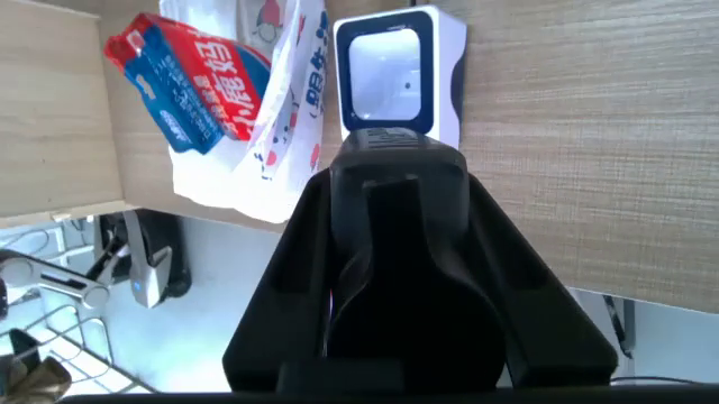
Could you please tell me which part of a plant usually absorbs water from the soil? The roots
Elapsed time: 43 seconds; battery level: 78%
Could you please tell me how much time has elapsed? The elapsed time is 43 seconds.
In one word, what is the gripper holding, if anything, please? Nothing
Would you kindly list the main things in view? There is a black gripper, a white and black box-shaped device, a red and blue package, a white plastic bag, and a wood-grain table.
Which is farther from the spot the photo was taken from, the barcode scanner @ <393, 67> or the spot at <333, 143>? The spot at <333, 143>
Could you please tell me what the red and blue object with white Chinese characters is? A snack package
